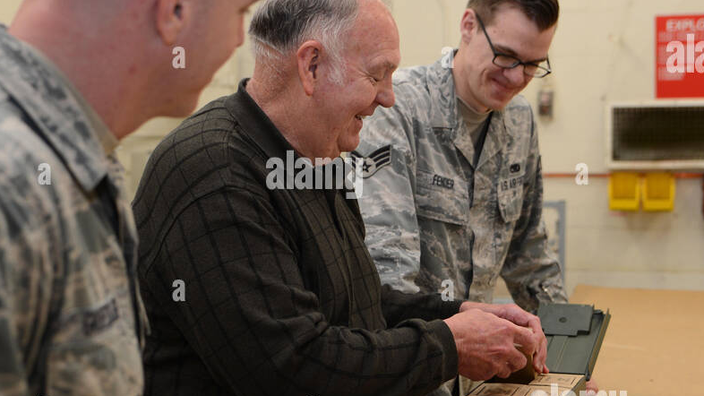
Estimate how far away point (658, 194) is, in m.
4.05
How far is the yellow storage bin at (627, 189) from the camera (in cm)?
408.2
